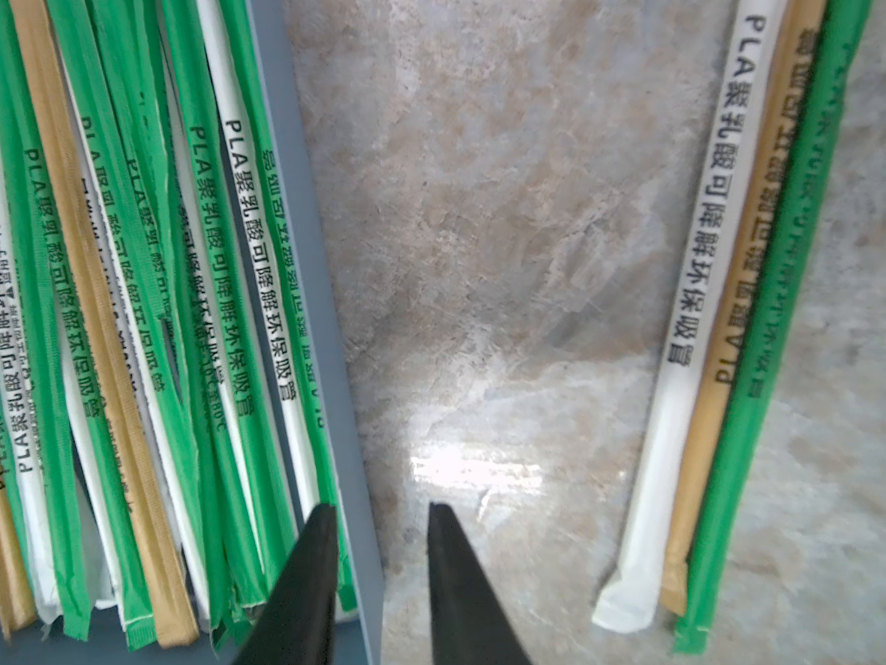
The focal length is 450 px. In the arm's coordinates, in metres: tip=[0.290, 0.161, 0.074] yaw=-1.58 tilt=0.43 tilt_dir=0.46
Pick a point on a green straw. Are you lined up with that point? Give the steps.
Green straw: at (802, 177)
Going straight down, the gripper lands at: (440, 415)
Gap right in the picture ≈ 0.097 m
Gap up in the picture ≈ 0.073 m
Picture right, in the arm's axes = (cos(yaw), sin(yaw)) = (cos(-1.58), sin(-1.58)) = (-0.009, -1.000)
Picture up, in the arm's axes = (-sin(yaw), cos(yaw)) = (1.000, -0.009)
Move = gap right · picture right + gap up · picture up = 0.097 · (-0.009, -1.000) + 0.073 · (1.000, -0.009) = (0.072, -0.098) m
Target = tip + move = (0.290, 0.161) + (0.072, -0.098) = (0.362, 0.063) m
Distance to move = √(0.072² + (-0.098)²) = 0.122 m
Lined up (within 0.02 m)? 0.122 ≥ 0.02, so no
